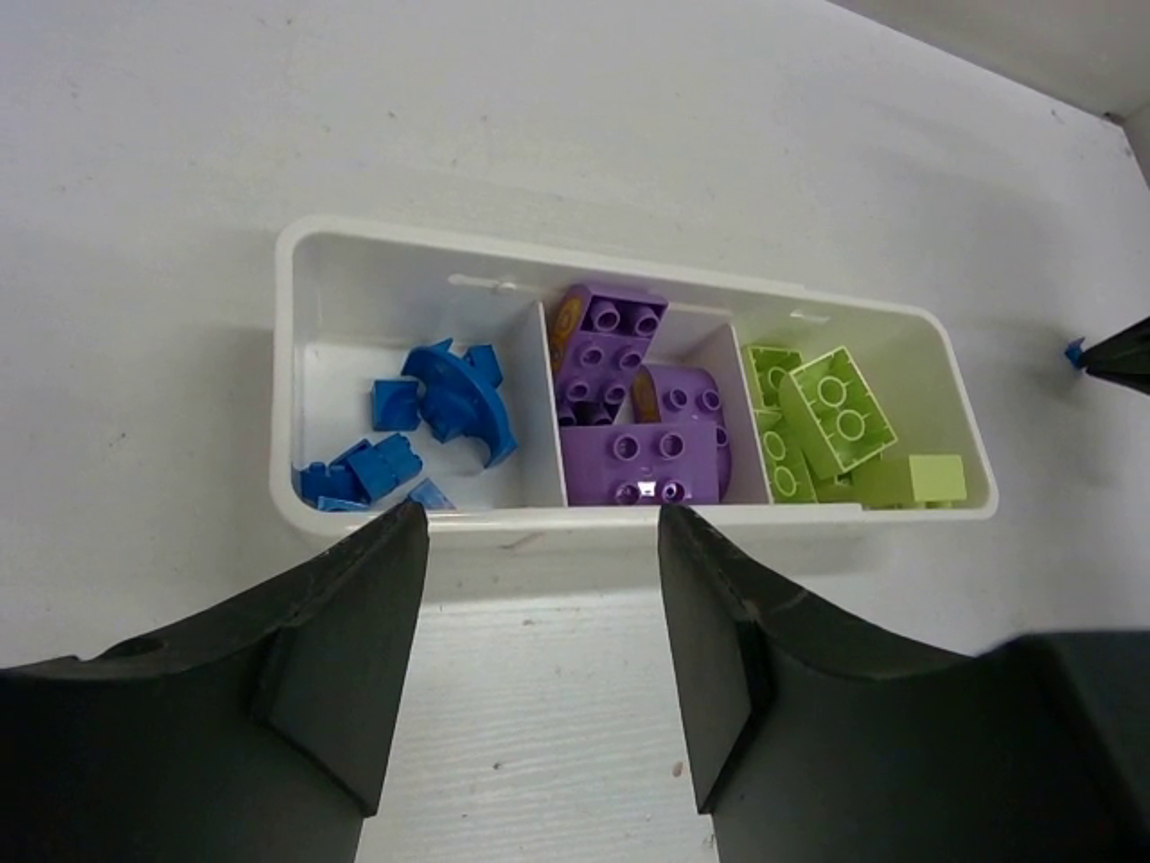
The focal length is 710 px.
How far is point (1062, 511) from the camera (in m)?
0.411
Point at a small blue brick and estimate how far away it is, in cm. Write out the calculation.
Pixel: (392, 396)
Edges: (396, 380), (396, 428)
Size in pixels = 428 - 380 = 48 px
Real size ≈ 1.7 cm
Depth = focal length · real size / size in pixels = 710 · 1.7 / 48 = 25.1 cm
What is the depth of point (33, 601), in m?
0.198
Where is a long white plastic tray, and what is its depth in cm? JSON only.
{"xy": [369, 292], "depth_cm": 23.6}
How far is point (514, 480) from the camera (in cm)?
26.9
